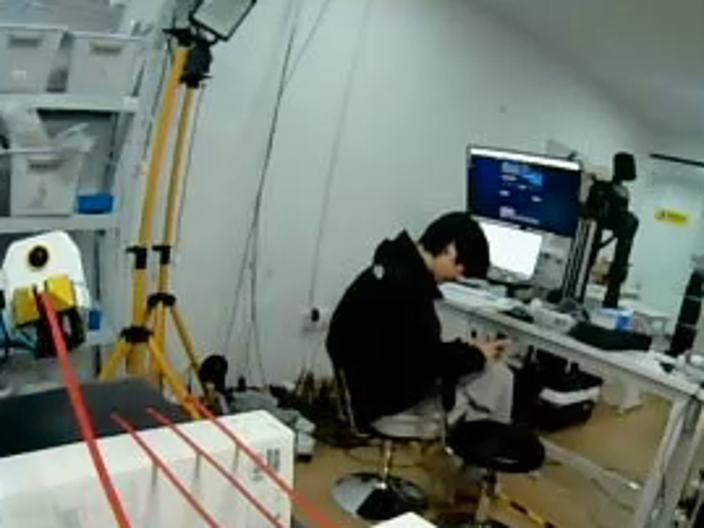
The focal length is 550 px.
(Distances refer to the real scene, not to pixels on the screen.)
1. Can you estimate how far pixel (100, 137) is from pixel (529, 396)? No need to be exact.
2.6 m
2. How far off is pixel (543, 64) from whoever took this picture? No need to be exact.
4.1 m
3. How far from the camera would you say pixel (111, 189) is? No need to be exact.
2.2 m
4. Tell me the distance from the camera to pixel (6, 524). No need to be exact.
0.3 m
